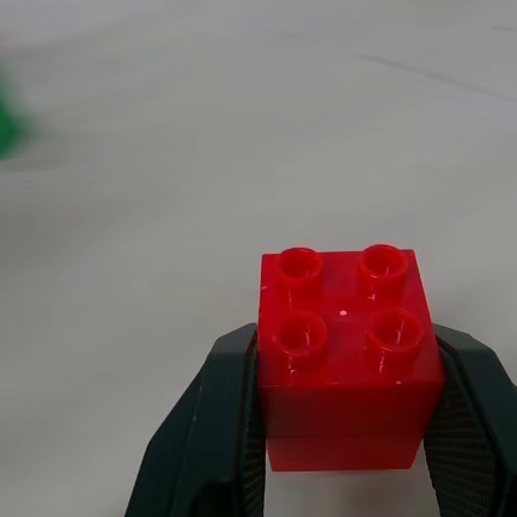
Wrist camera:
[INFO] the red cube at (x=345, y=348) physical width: 0.03 m
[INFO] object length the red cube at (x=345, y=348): 0.04 m
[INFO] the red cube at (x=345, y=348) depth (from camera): 0.08 m
